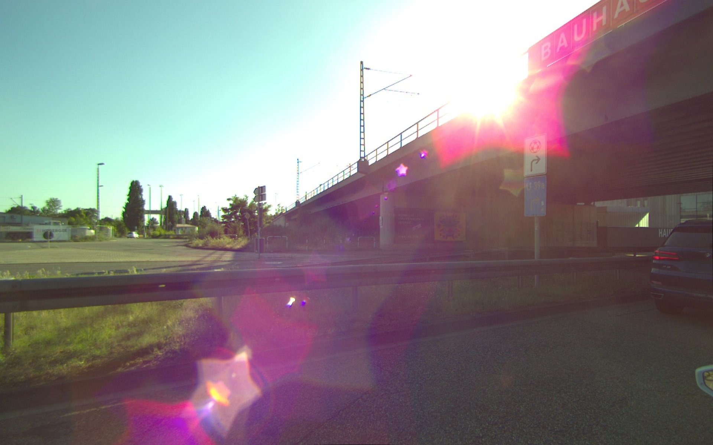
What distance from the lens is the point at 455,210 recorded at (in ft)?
110

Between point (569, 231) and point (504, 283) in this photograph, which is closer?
point (504, 283)

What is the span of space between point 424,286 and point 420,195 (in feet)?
81.1

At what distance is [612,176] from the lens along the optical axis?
2480cm

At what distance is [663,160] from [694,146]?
3.27 m

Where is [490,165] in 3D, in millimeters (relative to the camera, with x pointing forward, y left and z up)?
(20836, -7494, 3260)

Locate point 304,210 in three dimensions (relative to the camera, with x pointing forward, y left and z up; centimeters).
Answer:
(6949, 1035, 268)

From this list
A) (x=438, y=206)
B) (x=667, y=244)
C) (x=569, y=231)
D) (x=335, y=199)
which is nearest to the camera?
(x=667, y=244)

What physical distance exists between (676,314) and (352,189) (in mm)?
36127

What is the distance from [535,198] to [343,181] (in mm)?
23085

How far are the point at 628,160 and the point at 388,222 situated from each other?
54.2ft

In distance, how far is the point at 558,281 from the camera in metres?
9.15

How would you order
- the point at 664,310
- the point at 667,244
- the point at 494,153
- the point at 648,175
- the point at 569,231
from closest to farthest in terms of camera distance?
1. the point at 667,244
2. the point at 664,310
3. the point at 494,153
4. the point at 648,175
5. the point at 569,231

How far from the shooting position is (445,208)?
33.1 metres

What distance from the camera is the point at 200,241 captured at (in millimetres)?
30510

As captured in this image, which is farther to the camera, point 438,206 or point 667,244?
point 438,206

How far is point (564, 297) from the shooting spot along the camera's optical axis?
23.7 feet

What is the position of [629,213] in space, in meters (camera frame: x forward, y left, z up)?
(46.27, -34.23, 1.46)

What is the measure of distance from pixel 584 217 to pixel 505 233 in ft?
40.1

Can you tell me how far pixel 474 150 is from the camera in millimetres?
19280

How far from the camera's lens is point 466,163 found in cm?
2003

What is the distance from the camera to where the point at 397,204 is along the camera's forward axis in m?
30.2
